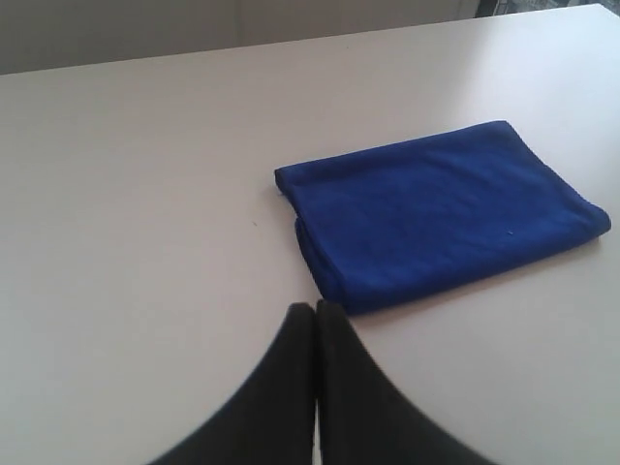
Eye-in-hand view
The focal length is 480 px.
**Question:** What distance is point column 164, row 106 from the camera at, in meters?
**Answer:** It's roughly 0.612 meters from the lens.

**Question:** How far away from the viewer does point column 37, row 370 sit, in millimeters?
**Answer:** 363 millimeters from the camera.

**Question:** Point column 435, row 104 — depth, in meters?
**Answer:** 0.640 meters.

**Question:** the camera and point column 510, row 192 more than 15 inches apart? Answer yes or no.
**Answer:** yes

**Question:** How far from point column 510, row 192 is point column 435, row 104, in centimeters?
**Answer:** Roughly 18.6 centimeters in a straight line.

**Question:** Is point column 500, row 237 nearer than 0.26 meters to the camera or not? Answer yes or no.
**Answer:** no

